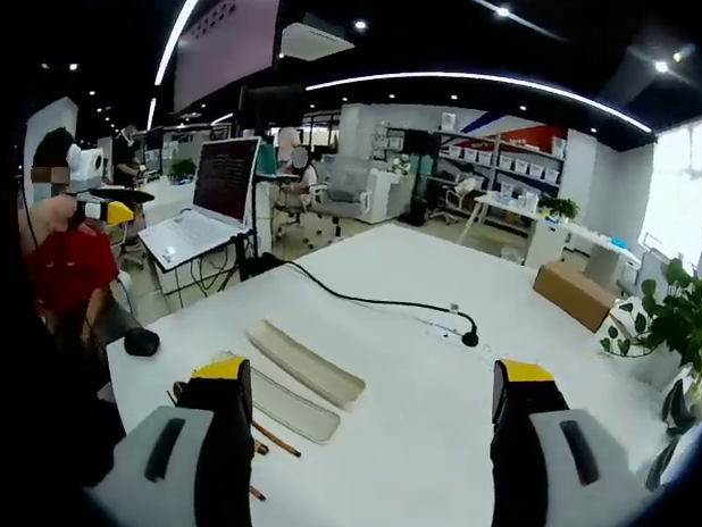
How far does the long white tabletop at pixel [445, 377] lie from the point of view of this shot? It's roughly 36.4 cm from the lens.
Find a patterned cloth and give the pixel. This image doesn't seem to have a patterned cloth in it.
What's the depth of the spot at [334, 235] in this frame? It's roughly 289.3 cm from the lens.
